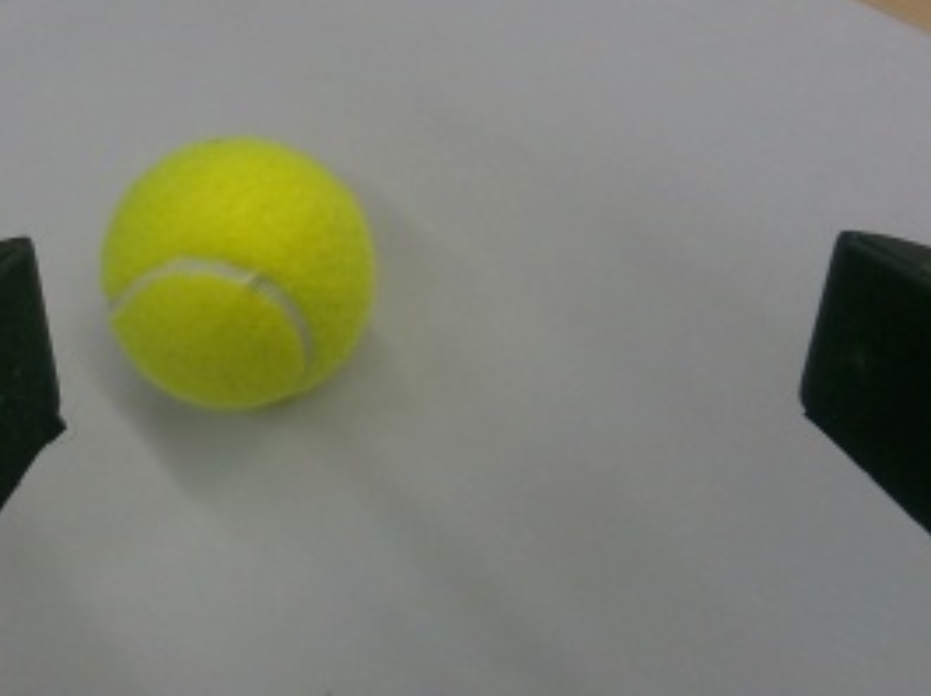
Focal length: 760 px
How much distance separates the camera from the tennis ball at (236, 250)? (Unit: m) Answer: ~0.160m.
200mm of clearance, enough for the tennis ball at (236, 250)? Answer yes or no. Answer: Yes.
